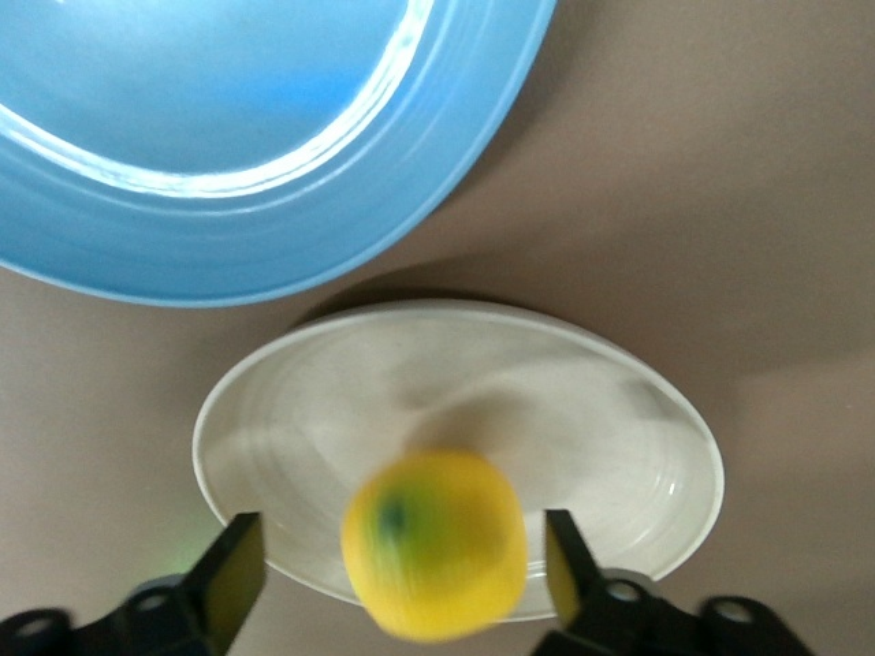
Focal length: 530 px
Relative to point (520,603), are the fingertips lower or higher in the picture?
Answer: Higher
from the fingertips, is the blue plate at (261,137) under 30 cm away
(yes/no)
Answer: Yes
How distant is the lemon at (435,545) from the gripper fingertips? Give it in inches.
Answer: 0.4 in
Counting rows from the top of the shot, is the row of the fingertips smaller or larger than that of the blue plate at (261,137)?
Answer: Larger
